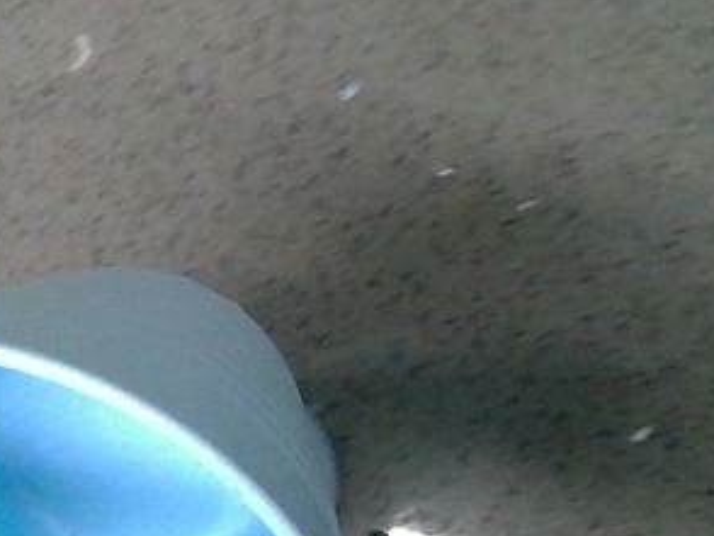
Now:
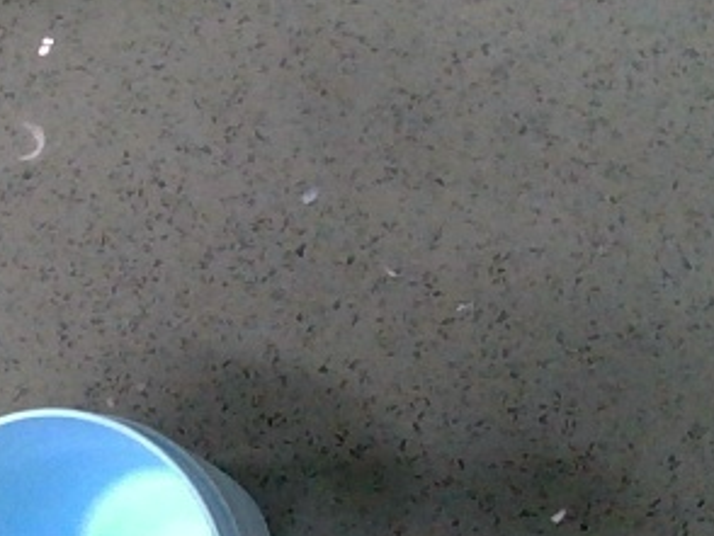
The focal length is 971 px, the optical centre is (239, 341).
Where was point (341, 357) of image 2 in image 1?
[392, 269]
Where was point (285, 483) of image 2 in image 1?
[338, 409]
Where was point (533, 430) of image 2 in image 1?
[610, 340]
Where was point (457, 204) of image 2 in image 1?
[518, 88]
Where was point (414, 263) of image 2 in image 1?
[470, 158]
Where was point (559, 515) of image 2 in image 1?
[641, 433]
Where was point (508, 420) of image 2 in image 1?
[582, 330]
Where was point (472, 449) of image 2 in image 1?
[541, 364]
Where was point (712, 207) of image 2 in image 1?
out of view
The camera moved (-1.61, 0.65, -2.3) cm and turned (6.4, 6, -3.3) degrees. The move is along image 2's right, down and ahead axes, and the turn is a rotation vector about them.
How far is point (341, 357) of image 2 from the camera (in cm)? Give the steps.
Match in image 1: (392, 269)
Lens distortion: small
Corrected for the turn = (392, 269) rotated by (-6.4, -6, 3.3) degrees = (290, 384)
Parallax in x = 290 − 341 = -51 px
Pixels from centre = 290 − 239 = 51 px
Depth = (focal length × move right − pixels from centre × move ahead) / parallax = (971 × (-1.61) − 51 × (-2.3)) / (-51) = (-1563.31 − (-117.3)) / (-51) = -1446.01 / (-51) = 28.4 cm
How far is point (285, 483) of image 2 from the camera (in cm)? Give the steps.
Match in image 1: (338, 409)
Lens distortion: small
Corrected for the turn = (338, 409) rotated by (-6.4, -6, 3.3) degrees = (229, 521)
Parallax in x = 229 − 285 = -56 px
Pixels from centre = 229 − 239 = -10 px
Depth = (focal length × move right − pixels from centre × move ahead) / parallax = (971 × (-1.61) − (-10) × (-2.3)) / (-56) = (-1563.31 − 23) / (-56) = -1586.31 / (-56) = 28.3 cm
